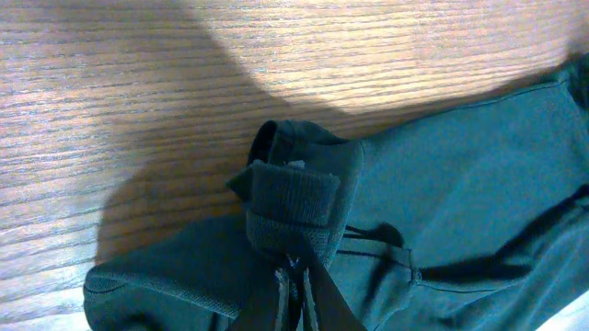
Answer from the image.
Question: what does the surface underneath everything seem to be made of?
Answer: It looks like wood, or a wood-grain laminate.

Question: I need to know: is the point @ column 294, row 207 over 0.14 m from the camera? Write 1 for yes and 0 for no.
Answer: 0

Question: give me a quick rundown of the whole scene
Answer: A dark teal piece of fabric lies crumpled and folded on a light brown wood-grain surface. The black tips of the gripper are at the bottom edge, right by the bunched-up part of the cloth. A soft shadow falls across the surface on the left.

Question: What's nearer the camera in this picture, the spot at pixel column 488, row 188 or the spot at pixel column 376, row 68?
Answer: spot at pixel column 376, row 68

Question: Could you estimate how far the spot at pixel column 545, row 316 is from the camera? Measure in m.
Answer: 0.348

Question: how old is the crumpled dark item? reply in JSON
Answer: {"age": null, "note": "can't tell from the photo"}

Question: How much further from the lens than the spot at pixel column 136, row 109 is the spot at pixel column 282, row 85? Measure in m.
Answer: 0.034

